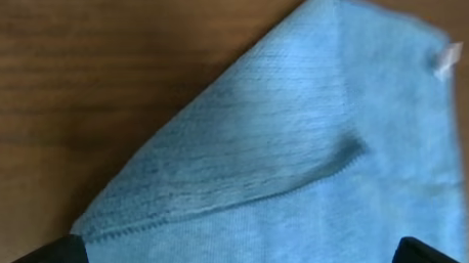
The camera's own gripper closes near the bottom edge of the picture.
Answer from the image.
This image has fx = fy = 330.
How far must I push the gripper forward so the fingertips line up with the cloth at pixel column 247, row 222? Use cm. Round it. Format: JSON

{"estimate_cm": 9}

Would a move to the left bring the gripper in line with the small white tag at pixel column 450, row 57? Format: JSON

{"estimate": false}

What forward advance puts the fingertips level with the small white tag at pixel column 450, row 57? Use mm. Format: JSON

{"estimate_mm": 235}

